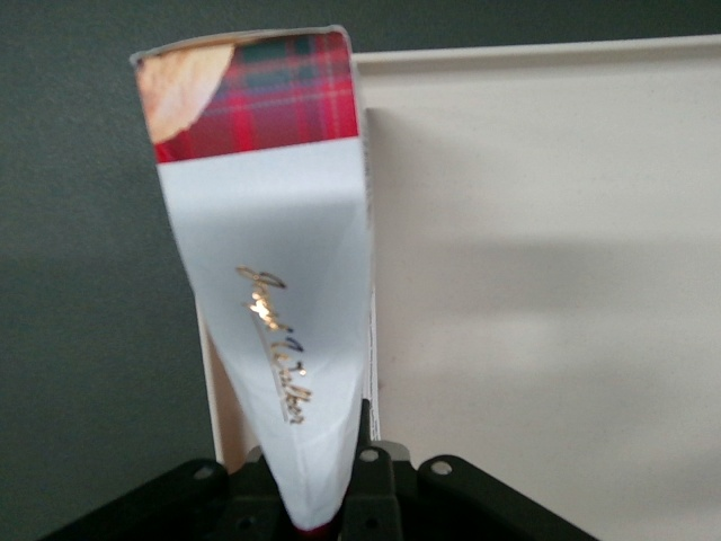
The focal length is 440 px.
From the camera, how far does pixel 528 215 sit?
18.1 centimetres

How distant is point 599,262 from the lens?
184mm

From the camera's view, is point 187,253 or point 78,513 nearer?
point 187,253

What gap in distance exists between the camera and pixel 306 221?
0.086 metres

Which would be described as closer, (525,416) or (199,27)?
(199,27)

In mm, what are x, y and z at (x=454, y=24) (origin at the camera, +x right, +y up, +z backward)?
(35, 98, -169)

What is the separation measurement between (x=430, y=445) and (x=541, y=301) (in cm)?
8.1

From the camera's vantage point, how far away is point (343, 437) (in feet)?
0.307

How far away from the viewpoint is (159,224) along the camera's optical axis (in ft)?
0.589

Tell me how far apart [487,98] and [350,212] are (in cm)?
11.5

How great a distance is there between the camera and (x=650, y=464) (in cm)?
20.0

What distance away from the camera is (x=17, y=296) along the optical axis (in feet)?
0.599

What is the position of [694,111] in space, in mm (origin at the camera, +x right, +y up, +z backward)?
(133, 67, -175)

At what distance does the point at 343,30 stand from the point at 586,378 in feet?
0.580

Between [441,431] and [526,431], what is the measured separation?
0.039m

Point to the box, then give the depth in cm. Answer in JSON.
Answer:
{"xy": [270, 227], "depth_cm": 8.5}

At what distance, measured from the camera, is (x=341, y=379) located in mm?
94

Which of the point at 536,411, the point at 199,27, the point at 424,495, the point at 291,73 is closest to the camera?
the point at 291,73
